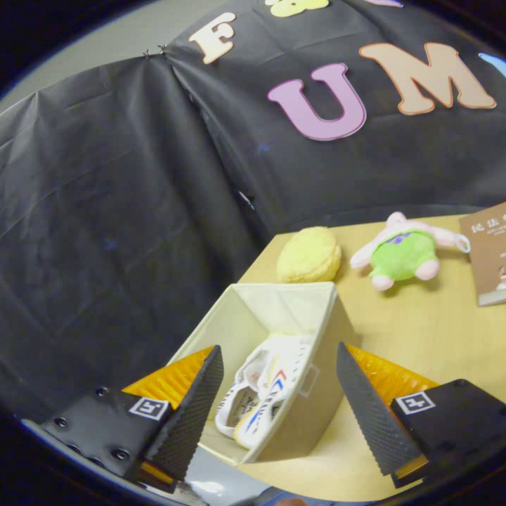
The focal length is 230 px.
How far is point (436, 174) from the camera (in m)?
0.577
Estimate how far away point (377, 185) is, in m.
0.719
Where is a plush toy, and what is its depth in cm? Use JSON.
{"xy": [399, 254], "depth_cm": 38.3}
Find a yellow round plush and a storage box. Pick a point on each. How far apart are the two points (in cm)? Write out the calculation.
Yellow round plush: pixel (308, 261), depth ≈ 50.5 cm
Storage box: pixel (262, 310), depth ≈ 39.0 cm
Gap across the image ≈ 13.5 cm
Depth gap = 50.5 − 39.0 = 11.5 cm
Distance = √(gap across the image² + depth gap²) = √(13.5² + 11.5²) = 17.7 cm
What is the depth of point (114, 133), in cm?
57.0
